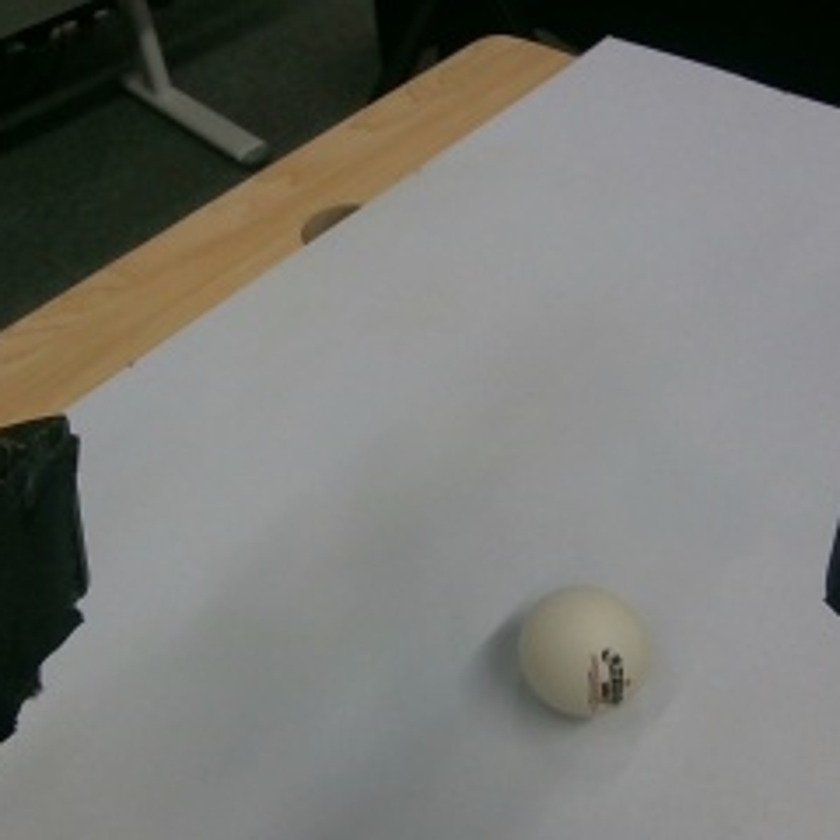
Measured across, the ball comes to 0.036 m.
